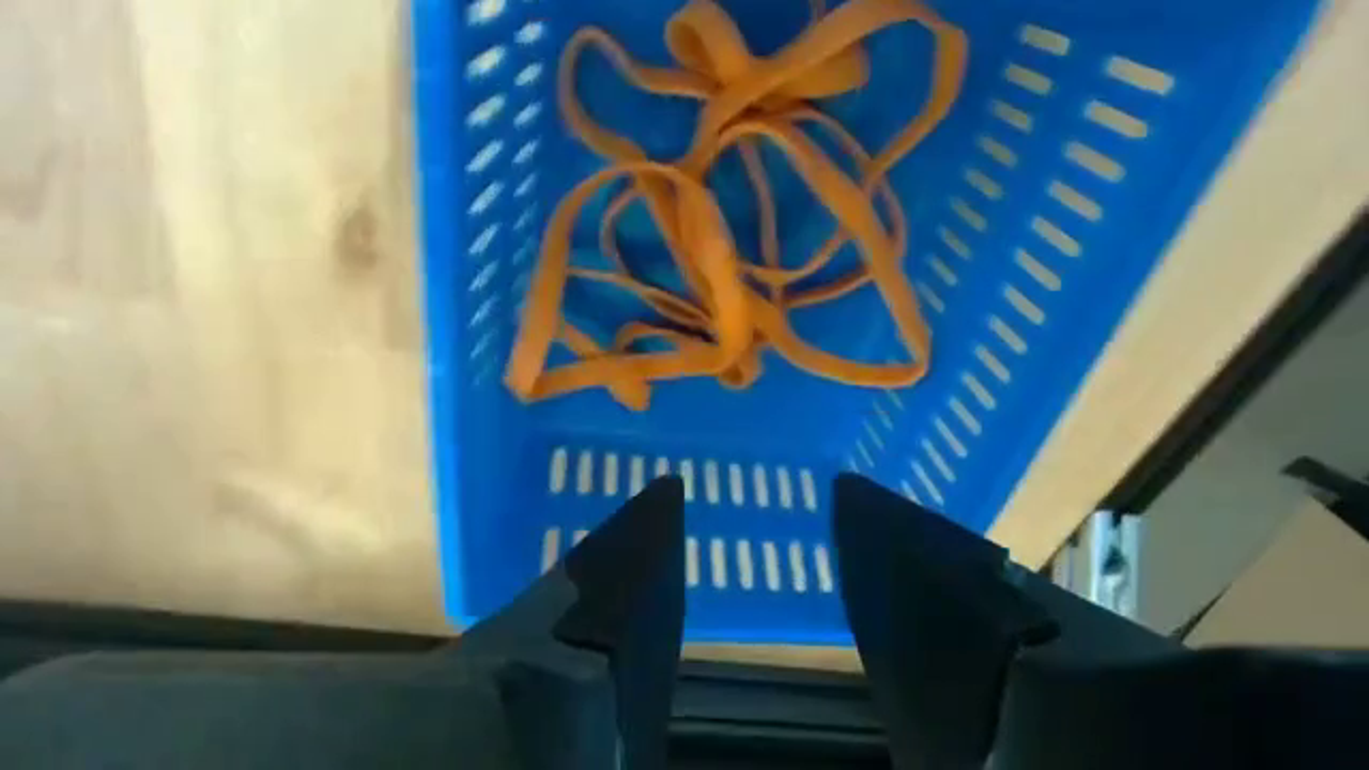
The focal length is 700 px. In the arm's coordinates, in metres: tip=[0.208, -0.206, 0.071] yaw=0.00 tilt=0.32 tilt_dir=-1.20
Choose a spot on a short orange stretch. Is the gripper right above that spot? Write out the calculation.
Short orange stretch: at (730, 321)
Spot straight below the gripper: (706, 327)
Gap right in the picture ≈ 0.005 m
Gap up in the picture ≈ 0.003 m
Picture right, in the arm's axes = (cos(yaw), sin(yaw)) = (cos(0.00), sin(0.00)) = (1.000, 0.000)
Picture up, in the arm's axes = (-sin(yaw), cos(yaw)) = (0.000, 1.000)
Move = gap right × picture right + gap up × picture up = 0.005 × (1.000, 0.000) + 0.003 × (0.000, 1.000) = (0.005, 0.003) m
Goal = tip + move = (0.208, -0.206) + (0.005, 0.003) = (0.213, -0.203) m
Distance to move = √(0.005² + 0.003²) = 0.006 m
Lined up (within 0.02 m)? 0.006 < 0.02, so yes
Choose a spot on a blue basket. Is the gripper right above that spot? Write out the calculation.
Blue basket: at (1062, 170)
Spot straight below the gripper: (706, 327)
Gap right in the picture ≈ 0.063 m
Gap up in the picture ≈ 0.038 m
Picture right, in the arm's axes = (cos(yaw), sin(yaw)) = (cos(0.00), sin(0.00)) = (1.000, 0.000)
Picture up, in the arm's axes = (-sin(yaw), cos(yaw)) = (0.000, 1.000)
Move = gap right × picture right + gap up × picture up = 0.063 × (1.000, 0.000) + 0.038 × (0.000, 1.000) = (0.063, 0.038) m
Goal = tip + move = (0.208, -0.206) + (0.063, 0.038) = (0.271, -0.168) m
Distance to move = √(0.063² + 0.038²) = 0.074 m
Lined up (within 0.02 m)? 0.074 ≥ 0.02, so no
